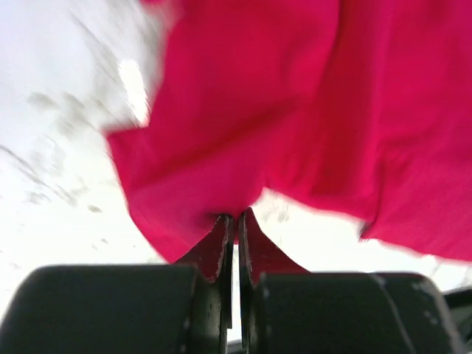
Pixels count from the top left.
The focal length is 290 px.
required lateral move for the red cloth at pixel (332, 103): right
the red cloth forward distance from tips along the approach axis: 8.6 centimeters
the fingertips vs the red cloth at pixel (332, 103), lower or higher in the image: lower
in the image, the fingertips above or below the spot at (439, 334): above
